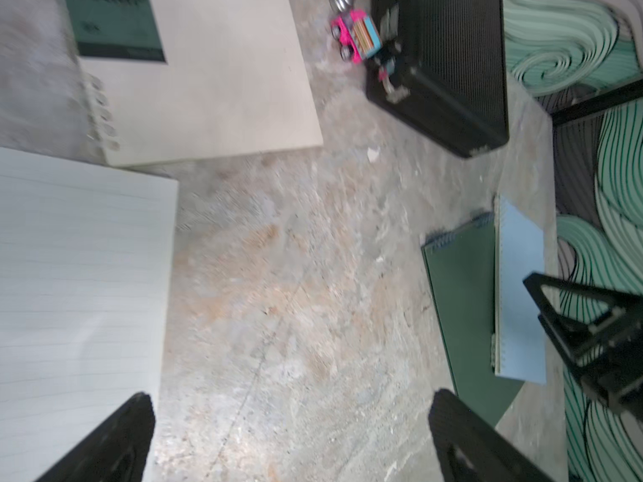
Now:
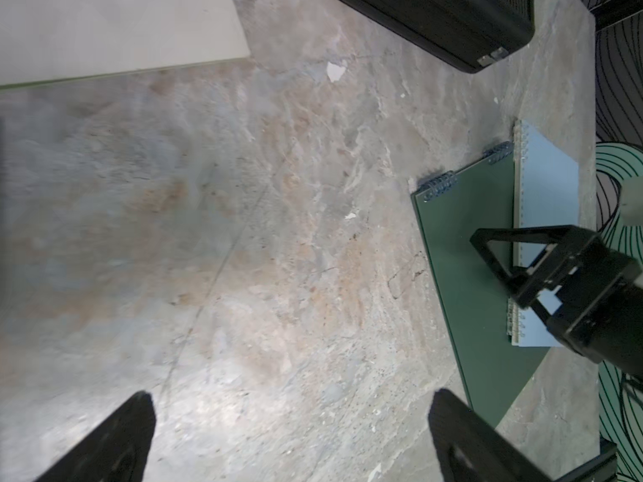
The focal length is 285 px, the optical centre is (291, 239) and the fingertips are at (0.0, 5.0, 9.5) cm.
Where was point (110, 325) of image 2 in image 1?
[227, 324]
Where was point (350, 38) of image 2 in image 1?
[383, 131]
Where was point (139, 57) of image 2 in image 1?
[260, 143]
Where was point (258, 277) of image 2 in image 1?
[319, 299]
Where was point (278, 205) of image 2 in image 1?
[333, 247]
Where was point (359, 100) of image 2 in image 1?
[387, 175]
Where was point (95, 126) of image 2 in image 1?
[229, 186]
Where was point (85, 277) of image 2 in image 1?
[215, 288]
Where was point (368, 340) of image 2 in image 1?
[389, 357]
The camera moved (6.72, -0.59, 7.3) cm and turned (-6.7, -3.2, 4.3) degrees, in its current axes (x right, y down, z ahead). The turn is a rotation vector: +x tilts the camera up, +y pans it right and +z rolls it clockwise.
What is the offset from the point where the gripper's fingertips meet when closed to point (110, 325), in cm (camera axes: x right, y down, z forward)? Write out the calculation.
Match in image 1: (227, 324)
Lens distortion: small
Corrected for the turn = (227, 324) rotated by (6.7, 3.2, -4.3) degrees = (250, 292)
Shift in x = 250 - 110 = 140 px
Pixels from centre = 250 - 291 = -41 px
Depth = (focal length * move right - pixels from centre * move ahead) / shift = (285 * 6.72 - (-41) * 7.3) / 140 = (1915.2 - (-299.3)) / 140 = 2214.5 / 140 = 15.8 cm
Right of the camera ≈ -10.0 cm
Down from the camera ≈ 4.5 cm
From the fingertips = (right, down, depth) - fingertips = (-10.0, 4.5, 15.8) - (0.0, 5.0, 9.5) = (-10.0, -0.5, 6.3) cm
Would the fingertips close on that exact spot? no
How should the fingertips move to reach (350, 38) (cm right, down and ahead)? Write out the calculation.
Match in image 1: (383, 131)
Lens distortion: small
Corrected for the turn = (383, 131) rotated by (6.7, 3.2, -4.3) degrees = (396, 80)
Shift in x = 396 - 350 = 46 px
Pixels from centre = 396 - 291 = 105 px
Depth = (focal length * move right - pixels from centre * move ahead) / shift = (285 * 6.72 - 105 * 7.3) / 46 = (1915.2 - 766.5) / 46 = 1148.7 / 46 = 25.0 cm
Right of the camera ≈ 5.2 cm
Down from the camera ≈ -16.5 cm
From the fingertips = (right, down, depth) - fingertips = (5.2, -16.5, 25.0) - (0.0, 5.0, 9.5) = (5.2, -21.5, 15.5) cm
Would the fingertips close on that exact spot? no
